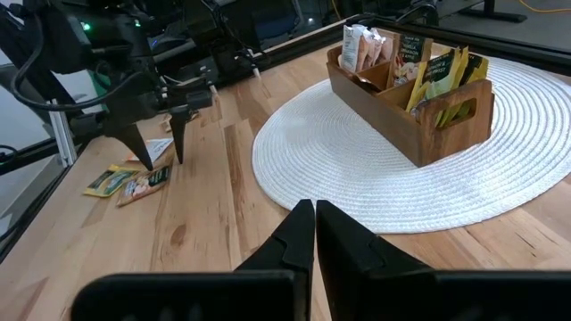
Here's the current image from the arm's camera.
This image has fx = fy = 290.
Estimate how far from the lens point [426, 195] is.
=> 254 mm.
Quick sanity check: point [508, 244] more than 400 mm out from the camera?
=> Nope.
What's the distance between point [426, 195] and point [186, 48]?
=> 866 mm.
Looking at this photo, what's the depth of point [521, 25]?
=> 2260 mm.
Is point [278, 210] further away from the camera than point [186, 48]?
=> Nope.
What is the depth value of point [555, 37]?
=> 1955 mm.
In this photo, does point [228, 282] lie less than 15 mm from the point the shot was taken from?
=> Nope.
How distant is point [521, 25] from point [555, 37]?
=> 380 mm.
